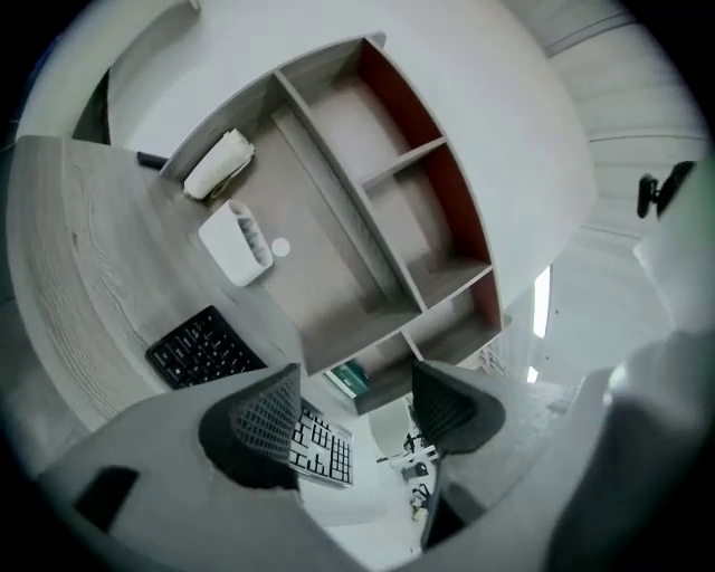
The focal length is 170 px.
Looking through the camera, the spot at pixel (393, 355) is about 571 mm away.
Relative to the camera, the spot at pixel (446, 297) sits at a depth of 366 mm.
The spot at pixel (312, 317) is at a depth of 490 mm.
